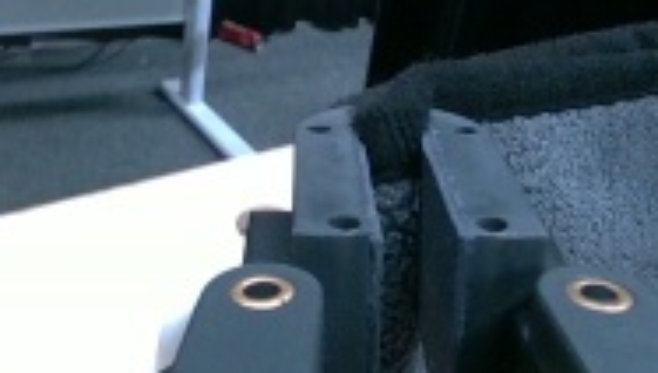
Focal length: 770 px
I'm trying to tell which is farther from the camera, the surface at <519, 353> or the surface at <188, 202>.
The farther one is the surface at <188, 202>.
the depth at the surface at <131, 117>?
Depth: 187.4cm.
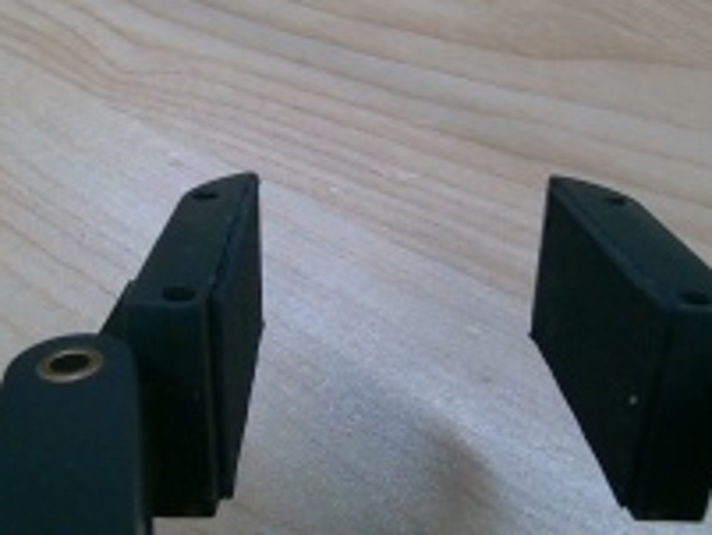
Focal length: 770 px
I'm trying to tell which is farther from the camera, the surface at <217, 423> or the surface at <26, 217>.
The farther one is the surface at <26, 217>.
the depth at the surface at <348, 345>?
Depth: 13.3cm.
